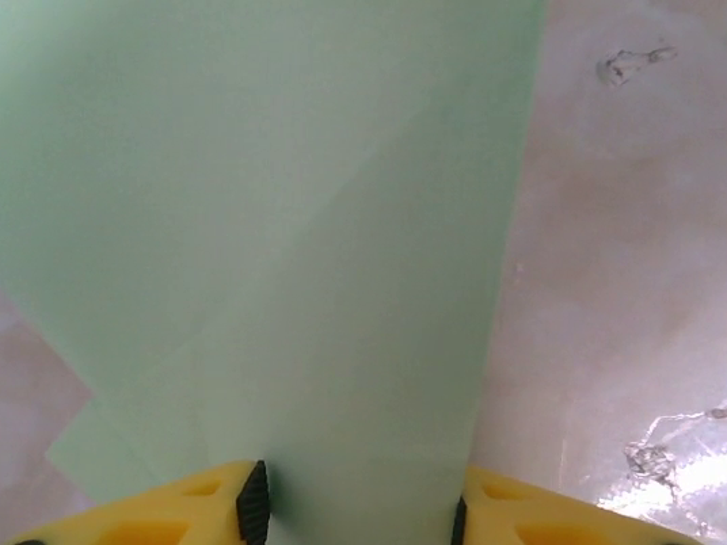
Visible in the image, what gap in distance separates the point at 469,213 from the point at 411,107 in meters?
0.025

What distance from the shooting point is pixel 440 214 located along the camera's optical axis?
11.2cm

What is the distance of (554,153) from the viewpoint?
0.110m

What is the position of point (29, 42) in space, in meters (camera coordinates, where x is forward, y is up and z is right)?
(0.131, 0.057, -0.083)

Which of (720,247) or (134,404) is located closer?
(720,247)

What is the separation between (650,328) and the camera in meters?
0.105

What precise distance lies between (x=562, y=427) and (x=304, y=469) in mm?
55

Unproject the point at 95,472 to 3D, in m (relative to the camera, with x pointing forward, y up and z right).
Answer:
(0.127, -0.049, -0.066)

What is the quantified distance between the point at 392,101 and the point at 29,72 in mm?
92

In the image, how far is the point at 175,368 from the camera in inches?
4.85

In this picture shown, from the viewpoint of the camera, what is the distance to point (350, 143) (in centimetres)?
11.5

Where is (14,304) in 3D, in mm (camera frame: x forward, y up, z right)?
(133, -8, -90)

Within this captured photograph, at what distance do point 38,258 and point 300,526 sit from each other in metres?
0.092

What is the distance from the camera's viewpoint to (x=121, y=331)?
0.415ft

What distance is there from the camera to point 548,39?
111 mm

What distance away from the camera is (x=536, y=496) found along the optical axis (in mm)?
76

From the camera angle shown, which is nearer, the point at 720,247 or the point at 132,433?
the point at 720,247

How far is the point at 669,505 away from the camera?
4.08 inches

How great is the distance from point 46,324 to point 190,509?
0.085 m

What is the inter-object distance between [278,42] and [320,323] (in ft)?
0.205
